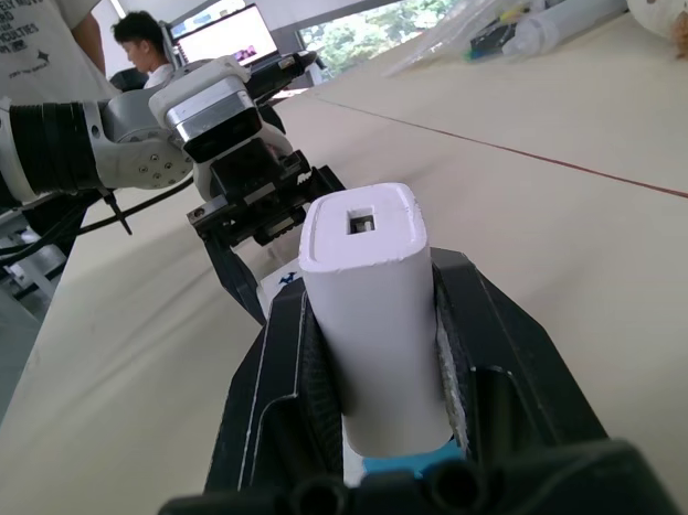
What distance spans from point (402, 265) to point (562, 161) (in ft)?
0.81

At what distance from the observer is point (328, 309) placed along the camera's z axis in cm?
7.2

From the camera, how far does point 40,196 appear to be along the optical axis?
0.28 meters

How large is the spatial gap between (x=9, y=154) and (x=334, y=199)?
0.26 m

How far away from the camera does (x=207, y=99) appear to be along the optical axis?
0.635 ft

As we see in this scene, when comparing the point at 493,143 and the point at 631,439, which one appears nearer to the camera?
the point at 631,439

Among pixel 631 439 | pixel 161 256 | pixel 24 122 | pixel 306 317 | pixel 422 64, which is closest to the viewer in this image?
pixel 306 317

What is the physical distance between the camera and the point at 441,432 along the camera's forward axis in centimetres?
8.5

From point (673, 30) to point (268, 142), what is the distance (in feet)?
0.93

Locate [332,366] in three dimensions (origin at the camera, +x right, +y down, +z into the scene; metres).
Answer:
(-0.002, 0.019, 0.077)

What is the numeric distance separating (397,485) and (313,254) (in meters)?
0.04

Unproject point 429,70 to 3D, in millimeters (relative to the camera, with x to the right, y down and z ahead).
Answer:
(106, -234, 541)

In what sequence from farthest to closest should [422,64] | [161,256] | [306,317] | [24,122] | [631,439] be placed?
[422,64]
[161,256]
[24,122]
[631,439]
[306,317]

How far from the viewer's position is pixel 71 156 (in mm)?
267

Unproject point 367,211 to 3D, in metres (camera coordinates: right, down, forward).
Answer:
(0.004, -0.009, 0.083)

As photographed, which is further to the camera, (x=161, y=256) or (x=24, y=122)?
(x=161, y=256)

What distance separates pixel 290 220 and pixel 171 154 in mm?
100

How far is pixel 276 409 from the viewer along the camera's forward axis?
6.1 centimetres

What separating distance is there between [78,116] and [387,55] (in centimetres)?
55.8

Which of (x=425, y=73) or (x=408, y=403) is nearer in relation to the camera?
(x=408, y=403)

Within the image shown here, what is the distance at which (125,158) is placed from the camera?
277mm

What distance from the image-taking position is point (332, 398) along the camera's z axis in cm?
7.4

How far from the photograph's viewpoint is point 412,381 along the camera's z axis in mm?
77
